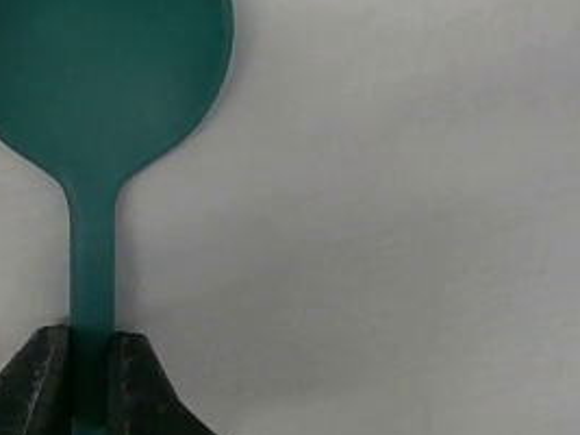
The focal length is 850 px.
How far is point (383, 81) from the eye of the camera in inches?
5.47

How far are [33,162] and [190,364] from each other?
43 millimetres

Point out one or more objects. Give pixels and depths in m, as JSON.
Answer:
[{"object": "teal spoon", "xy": [96, 33], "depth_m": 0.122}]

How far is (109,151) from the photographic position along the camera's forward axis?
0.130 m

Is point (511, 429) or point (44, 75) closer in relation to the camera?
point (44, 75)

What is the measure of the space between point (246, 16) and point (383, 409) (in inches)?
2.77

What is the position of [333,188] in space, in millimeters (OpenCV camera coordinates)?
(7, -5, 141)

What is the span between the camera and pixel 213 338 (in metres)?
0.143

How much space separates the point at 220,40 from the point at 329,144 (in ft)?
0.082

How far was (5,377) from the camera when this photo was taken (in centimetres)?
11.1

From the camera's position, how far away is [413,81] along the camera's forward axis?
0.140 metres

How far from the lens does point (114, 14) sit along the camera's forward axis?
121 mm

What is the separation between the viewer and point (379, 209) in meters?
0.143

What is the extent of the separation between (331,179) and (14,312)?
5.6cm

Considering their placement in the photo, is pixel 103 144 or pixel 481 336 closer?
pixel 103 144

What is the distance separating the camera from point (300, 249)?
0.142m

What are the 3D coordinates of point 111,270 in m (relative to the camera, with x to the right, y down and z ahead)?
(-0.029, 0.009, 0.136)
